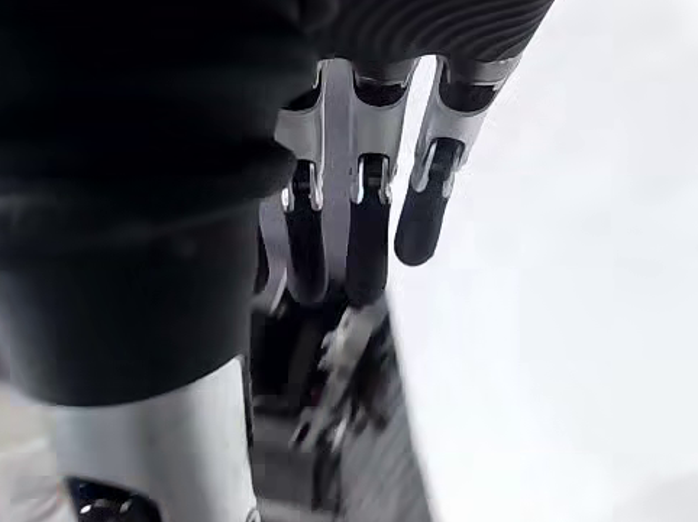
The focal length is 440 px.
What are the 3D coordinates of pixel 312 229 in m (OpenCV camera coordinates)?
(-0.012, -0.010, 0.139)

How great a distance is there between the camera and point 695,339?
0.648ft

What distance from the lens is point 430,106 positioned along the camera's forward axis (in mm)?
127

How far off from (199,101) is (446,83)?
82mm

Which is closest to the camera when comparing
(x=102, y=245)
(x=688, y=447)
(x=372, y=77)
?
(x=102, y=245)

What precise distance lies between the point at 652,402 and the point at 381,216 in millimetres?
168

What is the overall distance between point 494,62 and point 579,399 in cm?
21.5

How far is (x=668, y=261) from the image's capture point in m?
0.213

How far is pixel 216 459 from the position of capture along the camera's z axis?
0.064m

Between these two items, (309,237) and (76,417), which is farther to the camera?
(309,237)

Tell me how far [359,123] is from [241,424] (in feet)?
0.294

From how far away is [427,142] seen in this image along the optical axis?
0.436 ft

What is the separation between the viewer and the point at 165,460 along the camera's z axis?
0.195 feet

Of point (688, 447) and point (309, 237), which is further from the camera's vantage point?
point (688, 447)

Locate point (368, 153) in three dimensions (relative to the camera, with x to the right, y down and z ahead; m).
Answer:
(0.006, -0.032, 0.132)

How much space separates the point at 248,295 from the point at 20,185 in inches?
1.24

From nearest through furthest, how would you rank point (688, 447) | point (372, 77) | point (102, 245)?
point (102, 245), point (372, 77), point (688, 447)

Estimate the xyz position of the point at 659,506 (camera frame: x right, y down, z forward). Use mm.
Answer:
(138, 110, 202)

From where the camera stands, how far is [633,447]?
0.217 metres

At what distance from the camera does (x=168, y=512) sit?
6.2 cm

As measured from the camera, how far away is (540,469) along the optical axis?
268mm

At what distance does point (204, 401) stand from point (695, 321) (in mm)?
220

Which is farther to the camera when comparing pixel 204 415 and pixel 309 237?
pixel 309 237
